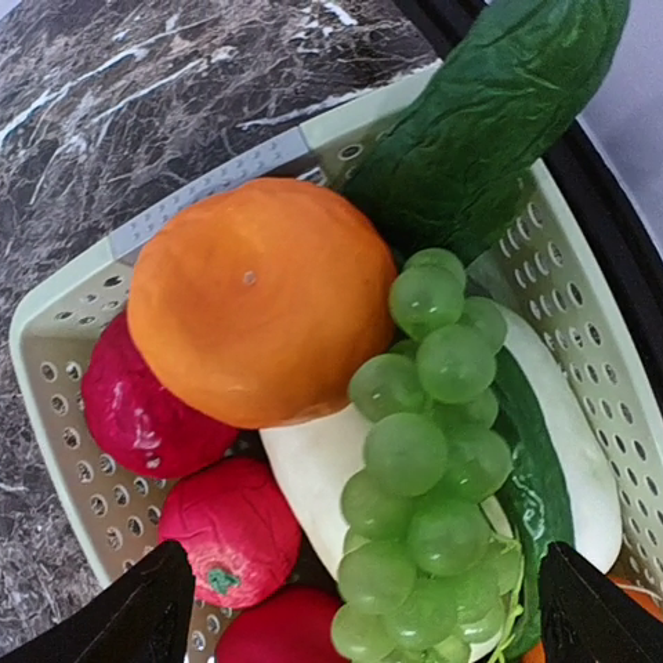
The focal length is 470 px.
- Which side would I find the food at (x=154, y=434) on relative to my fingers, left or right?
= left
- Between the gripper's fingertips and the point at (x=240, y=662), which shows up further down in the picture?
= the point at (x=240, y=662)
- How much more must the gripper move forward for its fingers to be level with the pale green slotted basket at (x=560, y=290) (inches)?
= 3
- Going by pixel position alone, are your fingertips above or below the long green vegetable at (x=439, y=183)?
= below
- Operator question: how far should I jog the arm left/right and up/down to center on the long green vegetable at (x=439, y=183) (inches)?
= right 1, up 3
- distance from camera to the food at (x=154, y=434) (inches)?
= 6
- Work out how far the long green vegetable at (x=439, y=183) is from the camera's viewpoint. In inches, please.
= 5
